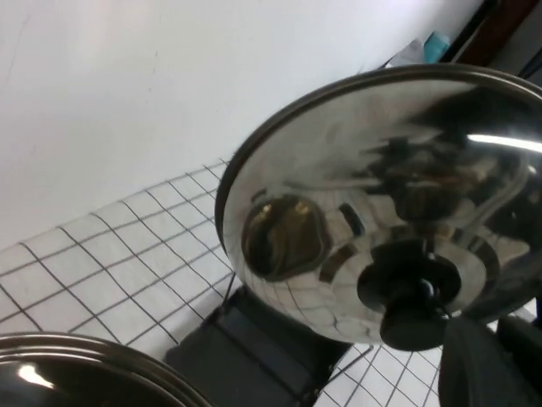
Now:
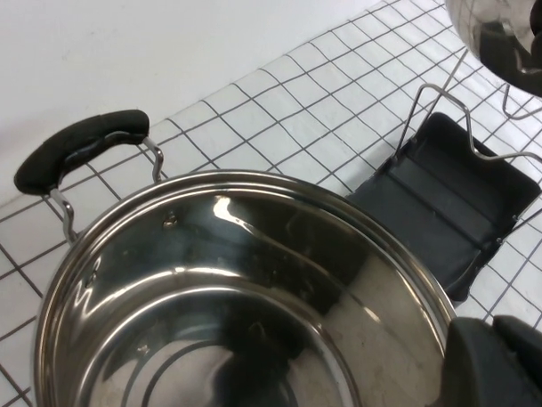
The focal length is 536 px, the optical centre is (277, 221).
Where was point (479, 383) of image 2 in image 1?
on the gripper
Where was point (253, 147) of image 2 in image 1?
[73, 295]
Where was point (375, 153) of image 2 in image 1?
[203, 302]
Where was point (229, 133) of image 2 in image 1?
[47, 279]
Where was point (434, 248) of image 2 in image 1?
[256, 401]
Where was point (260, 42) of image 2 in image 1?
[92, 189]
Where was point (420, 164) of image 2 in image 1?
[246, 314]
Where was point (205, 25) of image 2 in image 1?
[30, 172]
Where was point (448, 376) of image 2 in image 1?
on the gripper
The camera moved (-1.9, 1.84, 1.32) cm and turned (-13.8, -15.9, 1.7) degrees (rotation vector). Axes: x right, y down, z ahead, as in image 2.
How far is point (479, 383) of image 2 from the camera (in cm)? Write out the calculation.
In image 1: it moves with the camera, so can't triangulate
Estimated depth ≈ 8.2 cm
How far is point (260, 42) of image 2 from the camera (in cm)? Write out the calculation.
In image 1: (92, 189)
Lens distortion: small
With the camera's turn undone = (92, 189) rotated by (13.8, 15.9, -1.7) degrees = (241, 63)
Shift in y = 63 - 42 = 21 px
Pixels from centre = 63 - 221 = -158 px
Depth = (focal length * move down - pixels from centre * move ahead) / shift = (536 * 1.84 - (-158) * 1.32) / 21 = (986.24 - (-208.56)) / 21 = 1194.8 / 21 = 56.9 cm
